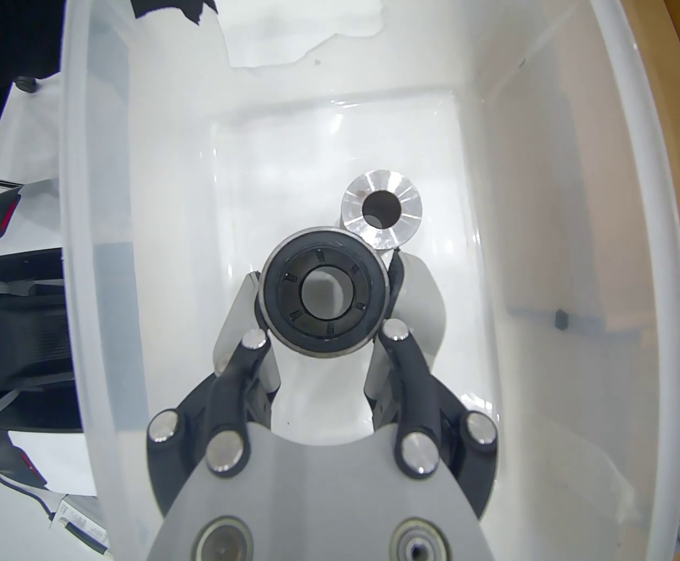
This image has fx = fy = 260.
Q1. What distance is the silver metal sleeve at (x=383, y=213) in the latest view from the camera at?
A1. 12.5 centimetres, roughly.

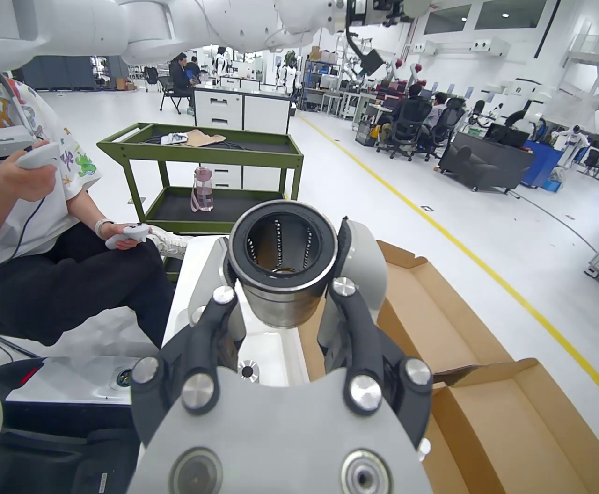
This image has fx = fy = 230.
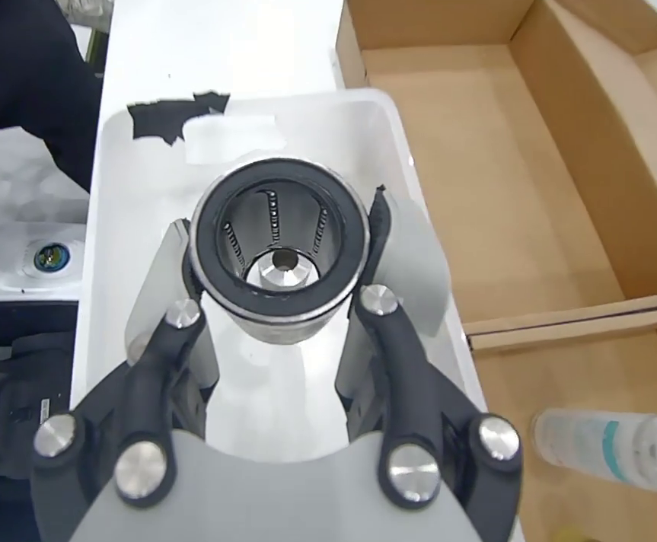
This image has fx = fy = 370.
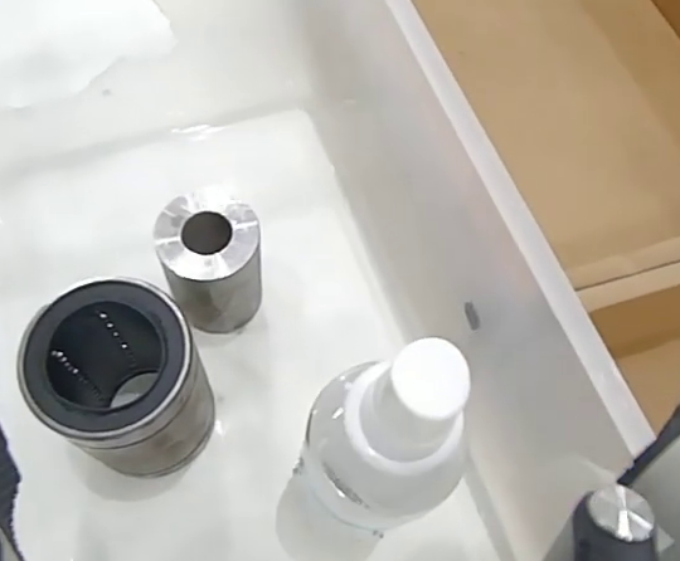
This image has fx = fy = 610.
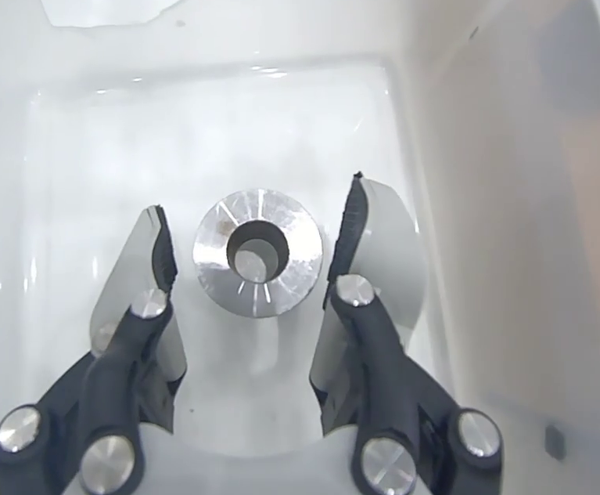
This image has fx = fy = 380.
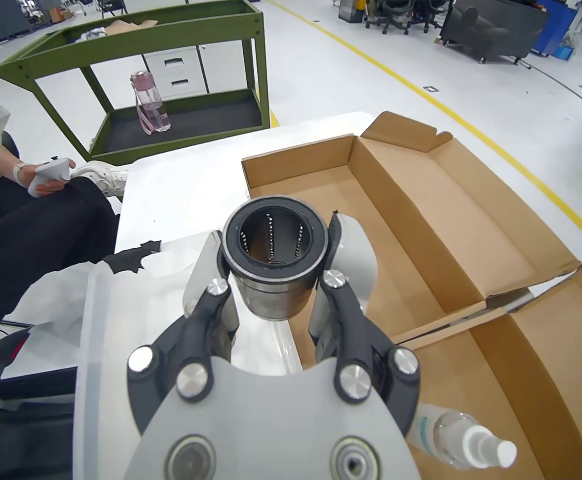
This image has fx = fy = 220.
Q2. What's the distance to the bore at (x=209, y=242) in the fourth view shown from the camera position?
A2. 22.3 centimetres.

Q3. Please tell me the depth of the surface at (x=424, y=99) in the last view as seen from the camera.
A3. About 166.8 centimetres from the camera.

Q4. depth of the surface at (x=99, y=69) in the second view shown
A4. That's 432.1 centimetres.

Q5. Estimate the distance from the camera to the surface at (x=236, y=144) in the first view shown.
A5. Roughly 16.9 centimetres from the viewpoint.

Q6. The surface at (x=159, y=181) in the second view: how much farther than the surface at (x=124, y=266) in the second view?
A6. Depth difference is 152.5 centimetres.

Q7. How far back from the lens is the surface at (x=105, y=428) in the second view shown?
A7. Approximately 53.9 centimetres.

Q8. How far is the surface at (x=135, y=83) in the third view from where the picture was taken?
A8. I'd estimate 33.1 centimetres.

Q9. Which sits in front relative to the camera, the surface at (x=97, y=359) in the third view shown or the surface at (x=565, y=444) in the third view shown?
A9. The surface at (x=97, y=359) in the third view shown.

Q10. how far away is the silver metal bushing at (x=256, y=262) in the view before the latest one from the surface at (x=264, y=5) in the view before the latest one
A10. I'd say 9.5 centimetres.

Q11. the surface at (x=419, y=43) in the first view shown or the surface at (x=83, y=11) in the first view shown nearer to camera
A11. The surface at (x=83, y=11) in the first view shown is nearer.

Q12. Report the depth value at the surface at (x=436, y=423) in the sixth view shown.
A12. Roughly 15.1 centimetres.

